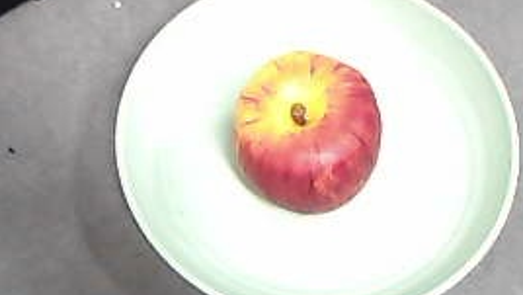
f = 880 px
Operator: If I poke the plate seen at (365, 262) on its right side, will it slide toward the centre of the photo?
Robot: yes
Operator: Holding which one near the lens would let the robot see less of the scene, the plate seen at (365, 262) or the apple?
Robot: the plate
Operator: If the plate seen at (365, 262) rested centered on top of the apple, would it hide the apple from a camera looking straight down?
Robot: yes
